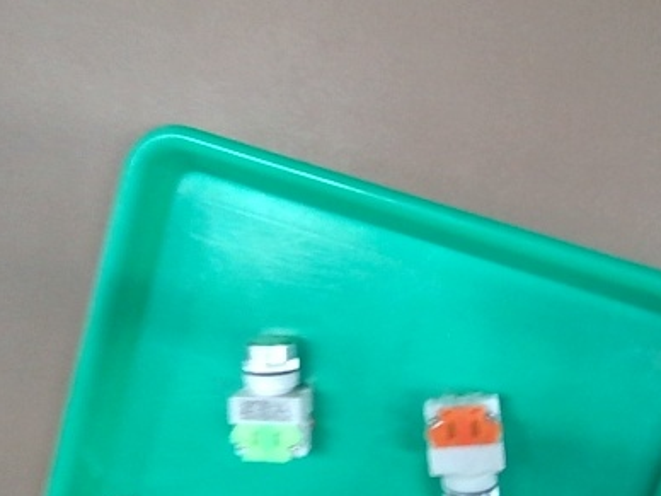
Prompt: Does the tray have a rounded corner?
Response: Yes, the visible corner of the tray is rounded.

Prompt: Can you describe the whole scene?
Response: A green tray with a raised rim and rounded corner sits on a plain brownish surface. Inside it are two small whitish parts, one with a pale green block and the other with an orange block.

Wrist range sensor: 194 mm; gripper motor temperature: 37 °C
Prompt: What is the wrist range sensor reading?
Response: The wrist range sensor reads 194 mm.

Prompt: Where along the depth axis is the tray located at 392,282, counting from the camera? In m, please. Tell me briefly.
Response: About 0.352 m.

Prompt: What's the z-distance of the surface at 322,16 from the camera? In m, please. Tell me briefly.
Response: About 0.354 m from the camera.

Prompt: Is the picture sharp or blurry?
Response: The picture is somewhat blurry, so fine details are hard to make out.

